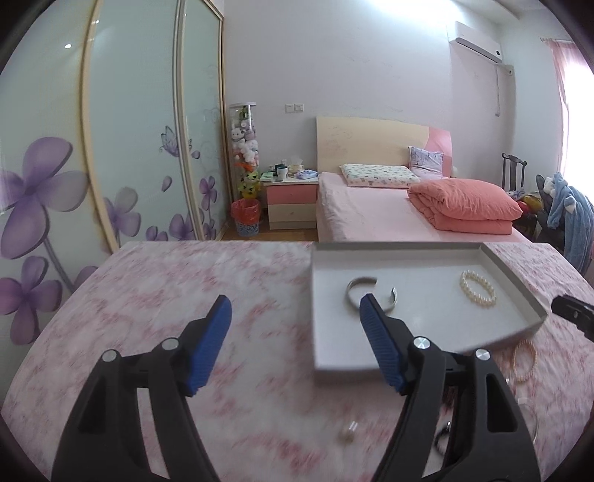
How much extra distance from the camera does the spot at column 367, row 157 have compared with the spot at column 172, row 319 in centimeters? About 177 centimeters
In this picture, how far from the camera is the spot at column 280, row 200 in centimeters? About 195 centimeters
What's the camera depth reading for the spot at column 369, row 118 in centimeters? About 185 centimeters
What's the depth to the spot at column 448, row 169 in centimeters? About 194 centimeters
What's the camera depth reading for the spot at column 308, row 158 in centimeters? About 211 centimeters
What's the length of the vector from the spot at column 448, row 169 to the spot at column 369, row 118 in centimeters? About 101 centimeters
